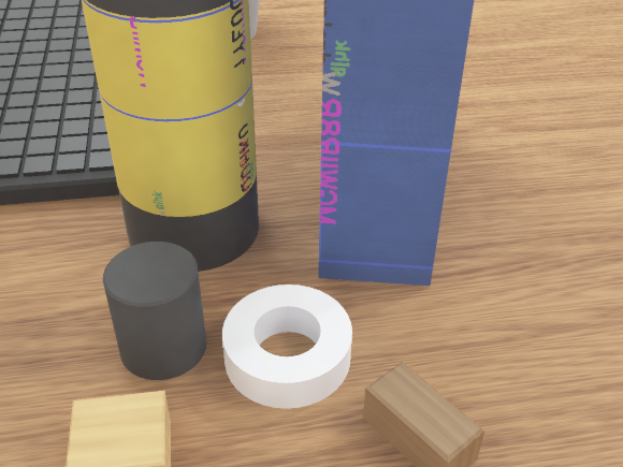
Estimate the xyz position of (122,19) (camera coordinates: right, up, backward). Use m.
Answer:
(-0.080, 0.091, -0.332)

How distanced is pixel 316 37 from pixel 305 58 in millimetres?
37

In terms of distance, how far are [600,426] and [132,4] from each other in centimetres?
28.0

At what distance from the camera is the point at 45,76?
551 mm

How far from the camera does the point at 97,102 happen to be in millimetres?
528

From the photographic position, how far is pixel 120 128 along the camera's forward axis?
0.376 meters

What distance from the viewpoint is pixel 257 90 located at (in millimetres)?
572

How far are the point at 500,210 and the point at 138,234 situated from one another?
0.705ft

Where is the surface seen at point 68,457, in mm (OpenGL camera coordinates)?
(-97, -89, -313)

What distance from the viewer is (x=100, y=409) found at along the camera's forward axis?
330 millimetres

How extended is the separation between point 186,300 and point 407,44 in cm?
14.8

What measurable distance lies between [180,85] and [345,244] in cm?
11.9

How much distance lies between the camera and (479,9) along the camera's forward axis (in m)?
0.681

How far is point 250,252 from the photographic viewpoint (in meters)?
0.440

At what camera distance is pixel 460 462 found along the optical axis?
1.064 feet

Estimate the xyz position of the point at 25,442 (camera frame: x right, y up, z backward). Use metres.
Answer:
(-0.126, -0.092, -0.347)

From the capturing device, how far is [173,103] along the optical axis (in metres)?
0.357

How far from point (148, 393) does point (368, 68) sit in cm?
17.0
